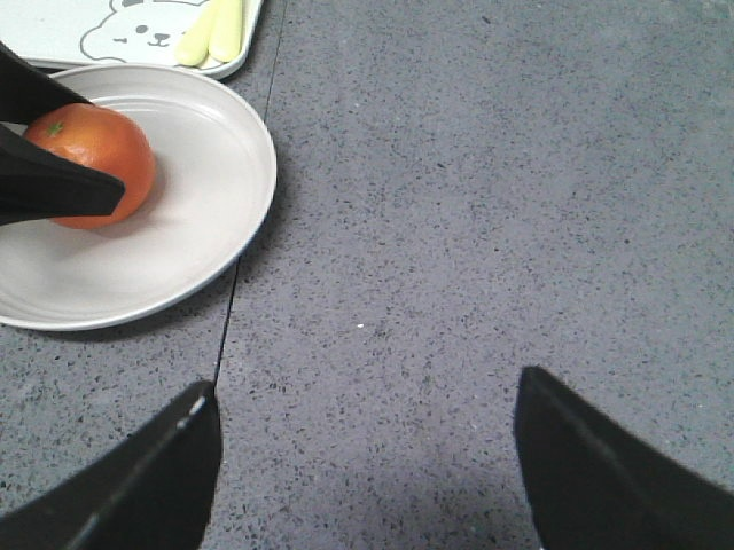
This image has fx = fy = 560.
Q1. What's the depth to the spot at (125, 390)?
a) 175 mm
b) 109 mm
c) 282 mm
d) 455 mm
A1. c)

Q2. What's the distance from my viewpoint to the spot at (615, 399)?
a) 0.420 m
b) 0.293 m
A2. b)

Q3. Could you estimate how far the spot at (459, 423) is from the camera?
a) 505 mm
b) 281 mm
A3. b)

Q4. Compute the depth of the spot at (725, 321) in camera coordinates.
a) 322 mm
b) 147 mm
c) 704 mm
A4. a)

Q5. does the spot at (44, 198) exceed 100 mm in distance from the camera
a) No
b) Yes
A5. b)

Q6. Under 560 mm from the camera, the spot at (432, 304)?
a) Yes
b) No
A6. a)

